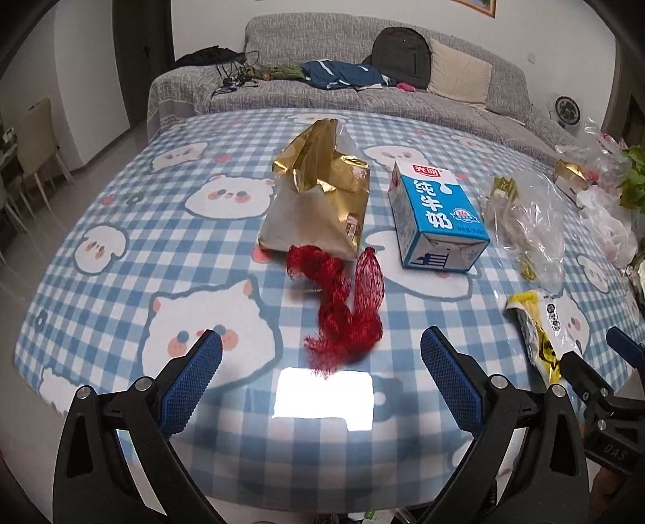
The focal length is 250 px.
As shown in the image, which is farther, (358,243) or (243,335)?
(358,243)

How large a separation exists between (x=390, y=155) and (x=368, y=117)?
7.13 inches

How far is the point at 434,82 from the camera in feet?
3.285

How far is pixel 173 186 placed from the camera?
0.265 metres

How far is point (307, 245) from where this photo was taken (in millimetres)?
161

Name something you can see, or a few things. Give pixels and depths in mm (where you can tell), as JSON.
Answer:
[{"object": "red mesh net", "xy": [343, 298]}, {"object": "gold foil bag", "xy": [318, 201], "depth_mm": 149}, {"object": "table", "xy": [120, 282], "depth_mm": 172}]

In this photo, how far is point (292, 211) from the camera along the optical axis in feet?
0.497

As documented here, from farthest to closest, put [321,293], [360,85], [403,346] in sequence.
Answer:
[360,85], [321,293], [403,346]

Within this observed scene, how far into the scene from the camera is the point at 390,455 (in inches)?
4.23

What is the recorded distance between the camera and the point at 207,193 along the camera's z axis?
252 millimetres

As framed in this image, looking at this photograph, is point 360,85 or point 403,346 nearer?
point 403,346

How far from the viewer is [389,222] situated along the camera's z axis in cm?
22.9

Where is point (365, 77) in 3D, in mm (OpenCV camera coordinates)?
(215, -901, 931)

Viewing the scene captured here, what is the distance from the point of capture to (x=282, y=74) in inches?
37.20

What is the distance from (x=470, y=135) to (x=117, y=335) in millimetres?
718

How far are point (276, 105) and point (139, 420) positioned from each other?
1.002 meters

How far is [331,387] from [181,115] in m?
1.129

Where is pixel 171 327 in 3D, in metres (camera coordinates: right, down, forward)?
(-0.107, 0.046, 0.152)
